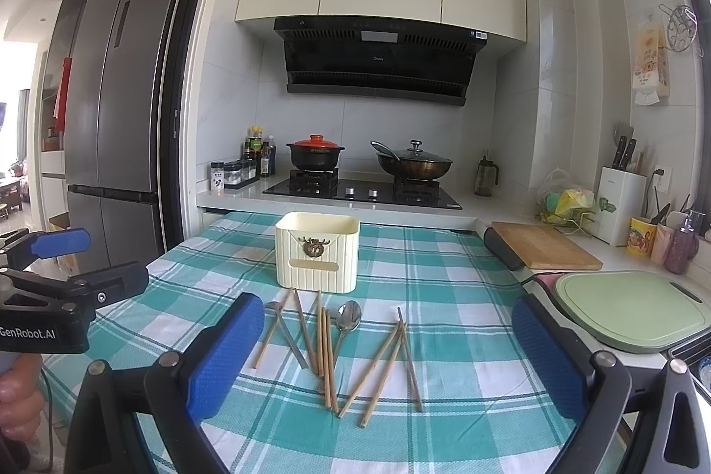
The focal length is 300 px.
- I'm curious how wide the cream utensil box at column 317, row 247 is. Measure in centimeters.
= 15.9
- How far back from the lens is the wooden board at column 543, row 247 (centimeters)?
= 68.1
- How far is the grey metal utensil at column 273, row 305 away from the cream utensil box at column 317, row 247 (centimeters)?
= 13.5
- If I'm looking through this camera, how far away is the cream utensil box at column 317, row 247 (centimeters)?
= 54.3
